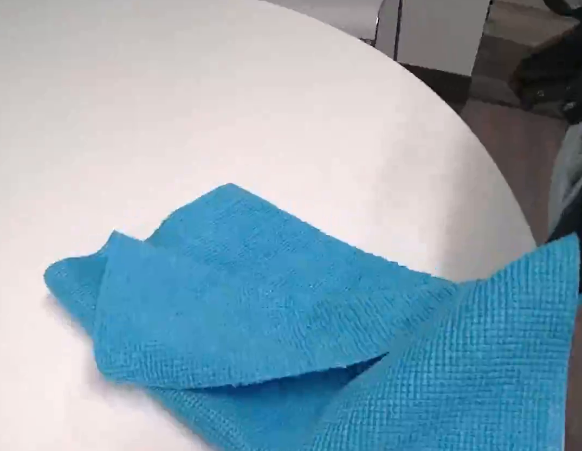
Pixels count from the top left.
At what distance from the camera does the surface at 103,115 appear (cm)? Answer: Maybe 38.4 cm.
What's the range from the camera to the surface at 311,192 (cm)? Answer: That's 31.7 cm.
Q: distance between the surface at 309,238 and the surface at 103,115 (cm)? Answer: Just about 19.8 cm.
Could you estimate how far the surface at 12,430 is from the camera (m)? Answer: The depth is 0.186 m.
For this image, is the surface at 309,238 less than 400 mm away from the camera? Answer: yes
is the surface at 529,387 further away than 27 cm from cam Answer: no
